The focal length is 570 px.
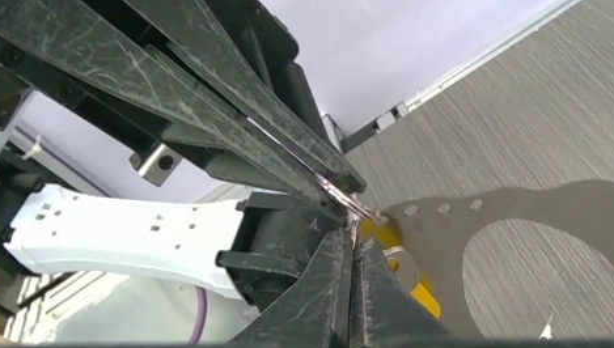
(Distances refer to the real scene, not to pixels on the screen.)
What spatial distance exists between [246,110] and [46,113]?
60.1 cm

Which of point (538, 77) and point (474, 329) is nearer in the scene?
point (474, 329)

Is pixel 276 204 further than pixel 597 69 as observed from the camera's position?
No

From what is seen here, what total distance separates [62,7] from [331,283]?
0.355 feet

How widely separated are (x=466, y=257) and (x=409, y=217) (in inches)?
3.29

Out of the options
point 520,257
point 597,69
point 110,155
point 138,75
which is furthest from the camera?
point 110,155

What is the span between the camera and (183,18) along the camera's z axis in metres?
0.160

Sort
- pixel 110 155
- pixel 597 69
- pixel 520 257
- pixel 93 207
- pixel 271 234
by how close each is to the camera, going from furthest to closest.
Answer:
pixel 110 155 → pixel 597 69 → pixel 93 207 → pixel 520 257 → pixel 271 234

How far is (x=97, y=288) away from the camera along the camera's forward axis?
0.802m

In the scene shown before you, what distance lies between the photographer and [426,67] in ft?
2.350

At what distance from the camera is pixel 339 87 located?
72.0 centimetres

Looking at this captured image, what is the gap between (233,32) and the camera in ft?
0.639

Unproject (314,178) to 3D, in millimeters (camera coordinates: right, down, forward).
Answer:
(3, 1, 154)

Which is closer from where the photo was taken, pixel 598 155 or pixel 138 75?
pixel 138 75

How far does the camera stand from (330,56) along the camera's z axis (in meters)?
0.692

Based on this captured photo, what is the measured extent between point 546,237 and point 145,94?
1.206 feet

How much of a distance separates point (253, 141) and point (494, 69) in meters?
0.508

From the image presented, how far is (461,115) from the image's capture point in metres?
0.585

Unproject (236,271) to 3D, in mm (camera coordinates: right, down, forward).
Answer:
(-48, 68, 399)

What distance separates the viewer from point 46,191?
487 millimetres

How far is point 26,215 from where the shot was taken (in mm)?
475

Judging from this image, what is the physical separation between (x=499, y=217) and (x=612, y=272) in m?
0.110

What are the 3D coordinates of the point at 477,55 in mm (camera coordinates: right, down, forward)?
(206, -143, 668)
